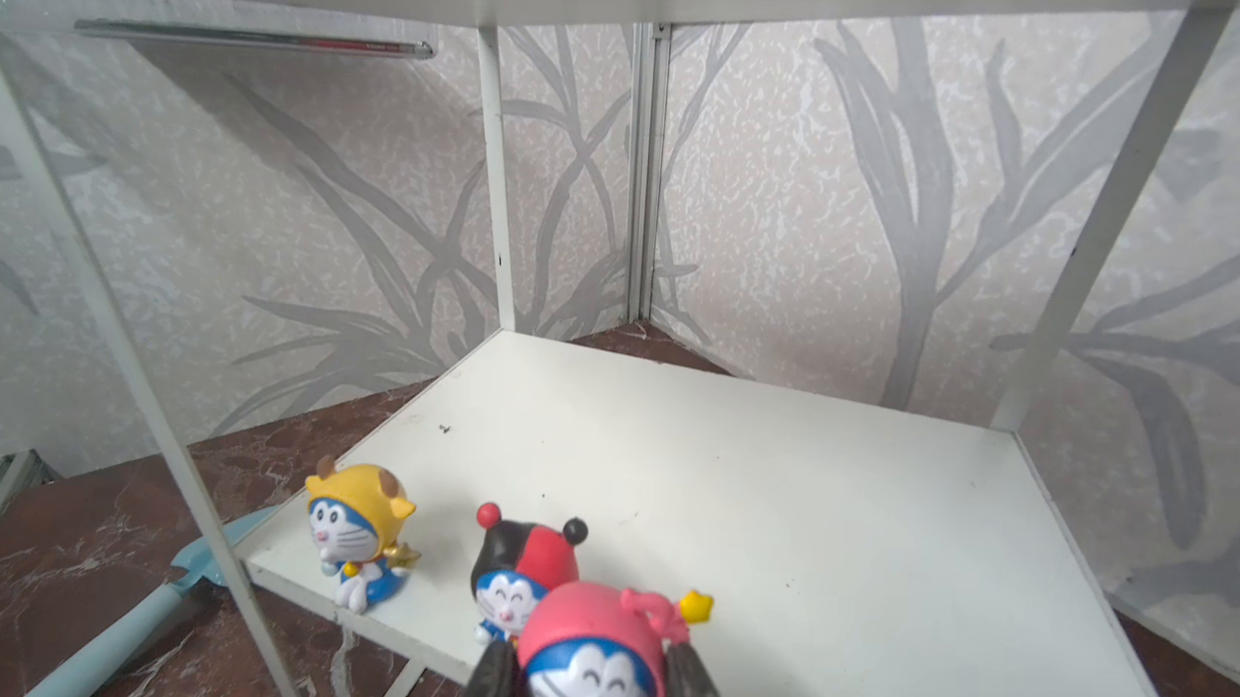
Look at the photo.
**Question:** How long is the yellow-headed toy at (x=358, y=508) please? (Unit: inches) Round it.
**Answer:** 2 in

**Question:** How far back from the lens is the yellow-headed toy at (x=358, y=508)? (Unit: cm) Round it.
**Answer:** 15 cm

